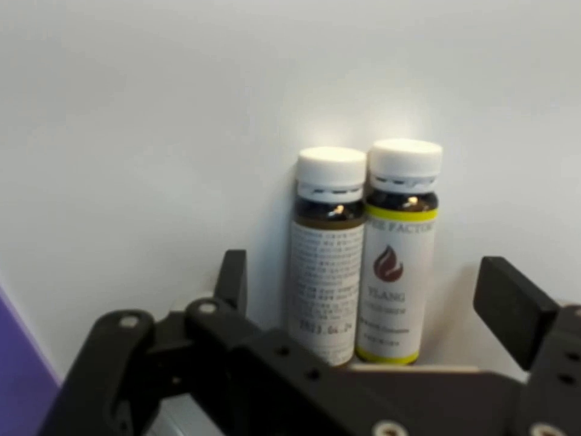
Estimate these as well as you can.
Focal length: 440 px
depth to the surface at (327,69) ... 14.8 cm
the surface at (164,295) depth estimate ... 16.7 cm
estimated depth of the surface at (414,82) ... 15.2 cm
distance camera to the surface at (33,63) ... 13.9 cm
